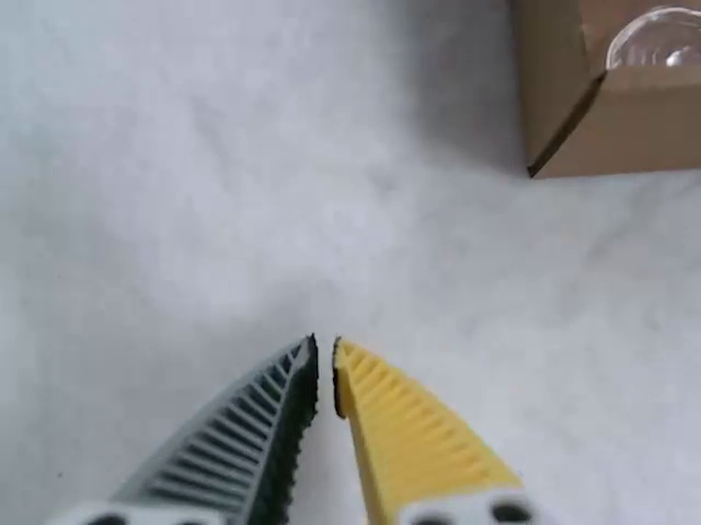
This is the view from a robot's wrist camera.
how about the spot at pixel [418, 455], is it farther than 4 cm from the camera
Write 1 for yes and 0 for no.
Answer:
1
Let me know the depth of the spot at pixel [495, 321]. Answer in a sentence.
Answer:
The estimated depth of the spot at pixel [495, 321] from the camera is 17 cm.
how far away is the spot at pixel [308, 237] from the camera in this shot
Answer in a sentence.
Answer:
The depth of the spot at pixel [308, 237] is 19 cm.
